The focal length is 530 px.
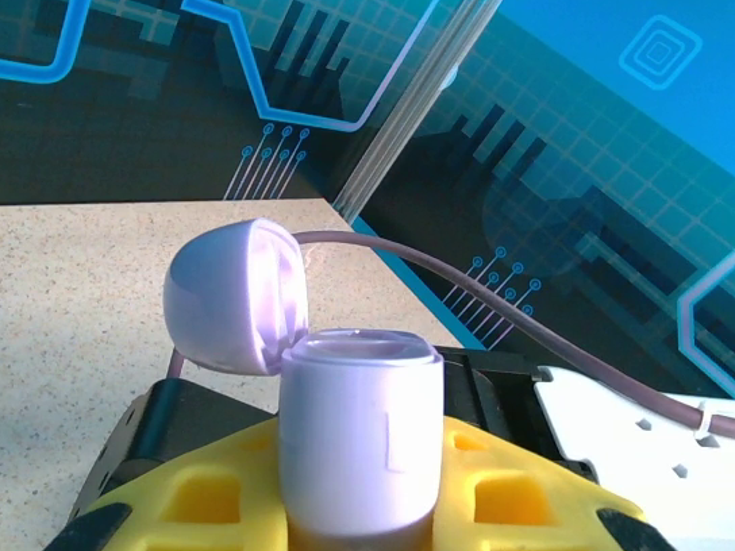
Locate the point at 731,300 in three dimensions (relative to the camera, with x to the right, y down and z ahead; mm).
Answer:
(458, 31, 669)

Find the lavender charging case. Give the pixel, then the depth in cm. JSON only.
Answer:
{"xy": [360, 436], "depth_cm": 6.1}

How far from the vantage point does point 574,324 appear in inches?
30.88

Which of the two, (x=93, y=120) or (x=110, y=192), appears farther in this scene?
(x=110, y=192)

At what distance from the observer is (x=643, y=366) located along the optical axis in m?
0.74

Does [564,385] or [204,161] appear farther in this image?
[204,161]

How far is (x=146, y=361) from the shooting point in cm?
48.5

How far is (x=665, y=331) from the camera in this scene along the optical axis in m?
0.72

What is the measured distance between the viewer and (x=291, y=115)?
2.383 feet

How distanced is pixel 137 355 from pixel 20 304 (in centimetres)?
10.9

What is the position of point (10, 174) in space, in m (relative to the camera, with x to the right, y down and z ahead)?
(-0.359, -0.101, 0.510)

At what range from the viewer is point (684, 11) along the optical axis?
65.3 centimetres

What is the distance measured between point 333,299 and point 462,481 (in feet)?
2.16

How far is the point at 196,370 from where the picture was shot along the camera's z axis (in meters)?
0.51

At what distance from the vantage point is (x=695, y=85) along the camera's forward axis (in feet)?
2.16

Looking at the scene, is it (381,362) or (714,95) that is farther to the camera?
(714,95)

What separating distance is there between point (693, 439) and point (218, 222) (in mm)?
611

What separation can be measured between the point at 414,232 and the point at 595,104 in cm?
34.8
